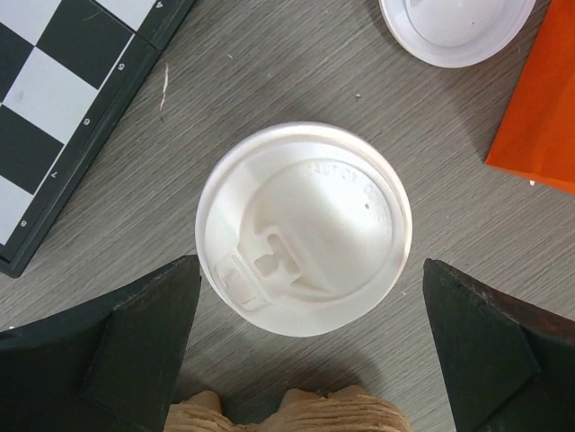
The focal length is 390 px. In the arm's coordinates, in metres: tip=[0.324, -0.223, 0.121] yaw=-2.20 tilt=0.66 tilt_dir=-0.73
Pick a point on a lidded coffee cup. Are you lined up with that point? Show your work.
Lidded coffee cup: at (303, 229)
Going straight down, the gripper lands at: (310, 263)
Offset right in the picture ~ -0.003 m
Offset up in the picture ~ 0.014 m
Picture right, in the arm's axes = (cos(yaw), sin(yaw)) = (cos(-2.20), sin(-2.20)) = (-0.589, -0.808)
Picture up, in the arm's axes = (-sin(yaw), cos(yaw)) = (0.808, -0.589)
Move = offset right * picture right + offset up * picture up = -0.003 * (-0.589, -0.808) + 0.014 * (0.808, -0.589) = (0.013, -0.006) m
Target = tip + move = (0.324, -0.223) + (0.013, -0.006) = (0.337, -0.229) m
Distance to move = sqrt(0.013**2 + (-0.006)**2) = 0.014 m
Lined up (within 0.02 m)? 0.014 < 0.02, so yes
